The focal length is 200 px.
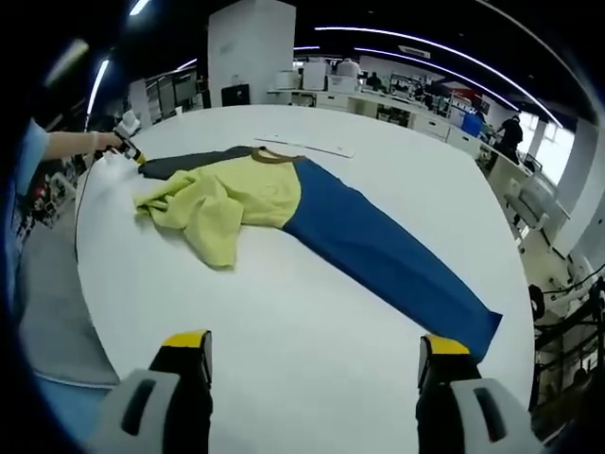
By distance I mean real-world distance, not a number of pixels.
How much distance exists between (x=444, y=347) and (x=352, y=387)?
0.311ft

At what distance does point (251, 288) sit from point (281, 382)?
0.326ft

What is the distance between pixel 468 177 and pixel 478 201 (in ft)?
0.513

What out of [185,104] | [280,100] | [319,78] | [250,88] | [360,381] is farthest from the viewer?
[185,104]

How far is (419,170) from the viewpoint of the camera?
1.375 feet

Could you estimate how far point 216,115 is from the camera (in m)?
0.849

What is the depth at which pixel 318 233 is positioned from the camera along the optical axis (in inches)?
9.71

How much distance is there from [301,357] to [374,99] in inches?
101.05

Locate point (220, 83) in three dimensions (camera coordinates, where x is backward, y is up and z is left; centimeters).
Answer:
(-203.2, 236.8, 135.7)

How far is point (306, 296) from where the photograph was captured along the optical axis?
7.61 inches

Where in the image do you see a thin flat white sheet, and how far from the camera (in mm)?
(307, 145), 470 mm

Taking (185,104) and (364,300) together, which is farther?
(185,104)

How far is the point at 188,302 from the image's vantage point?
0.581 feet

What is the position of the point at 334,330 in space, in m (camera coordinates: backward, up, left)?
(-0.170, -0.080, -0.020)

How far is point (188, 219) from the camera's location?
22.2cm

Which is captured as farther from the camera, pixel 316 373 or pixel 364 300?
pixel 364 300

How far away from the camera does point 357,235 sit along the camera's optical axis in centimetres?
24.8

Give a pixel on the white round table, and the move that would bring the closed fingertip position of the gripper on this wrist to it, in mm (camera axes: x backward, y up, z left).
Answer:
(284, 340), offset (-34, -32, 36)

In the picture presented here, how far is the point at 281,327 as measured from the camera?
17.0 centimetres
